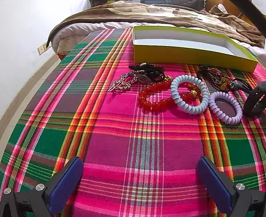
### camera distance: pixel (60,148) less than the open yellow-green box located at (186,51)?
yes

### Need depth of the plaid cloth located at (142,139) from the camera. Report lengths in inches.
5.1 in, roughly.

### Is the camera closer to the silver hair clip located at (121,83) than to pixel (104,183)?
no

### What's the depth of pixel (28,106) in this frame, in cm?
The camera is 17.1 cm from pixel (28,106).

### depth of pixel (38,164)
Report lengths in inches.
Roughly 4.3 in from the viewpoint.

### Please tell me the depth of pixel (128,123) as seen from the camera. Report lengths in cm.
Roughly 14.2 cm from the viewpoint.

